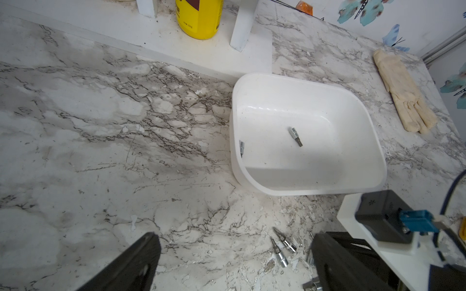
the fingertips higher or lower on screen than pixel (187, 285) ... Higher
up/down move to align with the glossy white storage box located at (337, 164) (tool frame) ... Down: 74 millimeters
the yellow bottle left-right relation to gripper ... Left
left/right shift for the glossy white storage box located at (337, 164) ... Right: 191 millimeters
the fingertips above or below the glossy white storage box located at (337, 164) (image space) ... Below
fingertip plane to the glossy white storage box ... 197 millimeters
